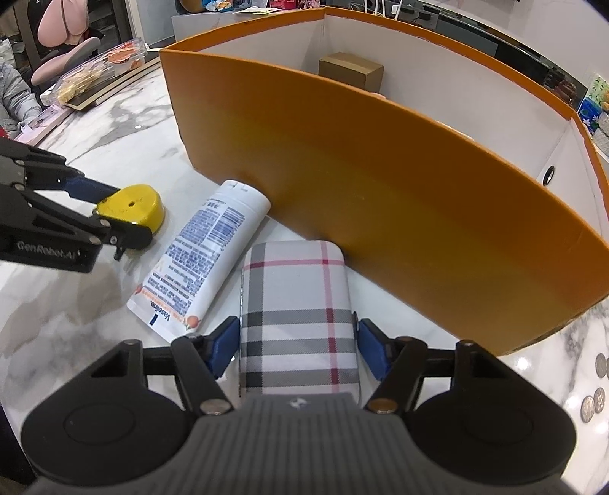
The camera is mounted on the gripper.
Question: Which one is closer up, the spot at pixel (532, 195) or the small brown carton at (350, 71)?
Answer: the spot at pixel (532, 195)

Question: Estimate the real-world distance between the orange box at (381, 198) and the lotion tube at (206, 251).
Answer: 10.4 cm

Question: whats closer to the camera the lotion tube at (206, 251) or the plaid case at (299, 316)
Answer: the plaid case

Question: nearer the camera? the orange box at (381, 198) or the spot at pixel (234, 35)
Answer: the orange box at (381, 198)

Question: What depth would a depth sensor at the camera report for the spot at pixel (136, 102)?
Answer: 32.8 cm

